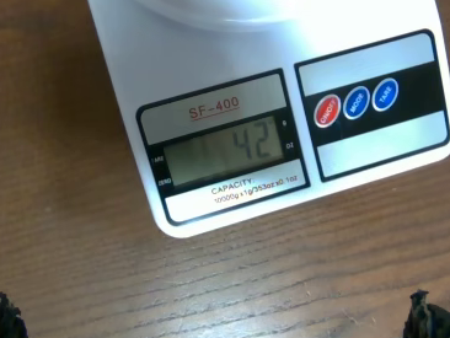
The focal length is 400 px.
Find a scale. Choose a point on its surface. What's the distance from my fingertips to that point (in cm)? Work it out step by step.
Where the fingertips would meet: pixel (211, 326), depth ≈ 9.5 cm
Scale: pixel (282, 80), depth ≈ 17.6 cm
Forward = object depth − fingertip depth = 17.6 − 9.5 = 8.1 cm
Right of the fingertips ≈ 3.0 cm
Down from the fingertips ≈ -8.0 cm
Total distance = √(forward² + right² + down²) = √(8.1² + 3.0² + (-8.0)²) = 11.8 cm
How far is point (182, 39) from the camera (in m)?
0.169
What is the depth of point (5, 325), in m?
0.090
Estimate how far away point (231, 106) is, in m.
0.175
